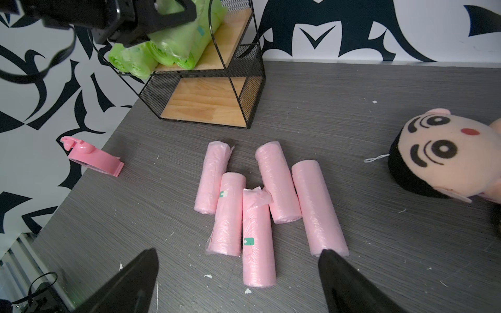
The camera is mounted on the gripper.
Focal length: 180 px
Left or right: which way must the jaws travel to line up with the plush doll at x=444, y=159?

Right.

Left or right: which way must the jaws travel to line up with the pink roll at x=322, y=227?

Right.

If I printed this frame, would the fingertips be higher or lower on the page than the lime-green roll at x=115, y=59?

Lower.

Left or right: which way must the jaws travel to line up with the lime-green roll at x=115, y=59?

Left.

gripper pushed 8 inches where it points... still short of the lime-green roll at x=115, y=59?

Yes.

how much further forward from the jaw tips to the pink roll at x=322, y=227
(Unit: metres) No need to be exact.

0.13 metres.

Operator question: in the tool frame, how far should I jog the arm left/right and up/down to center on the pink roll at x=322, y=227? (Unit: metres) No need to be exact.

0.12 metres right, then 0.11 metres down.

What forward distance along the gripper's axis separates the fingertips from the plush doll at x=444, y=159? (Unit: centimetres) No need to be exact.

13 centimetres.

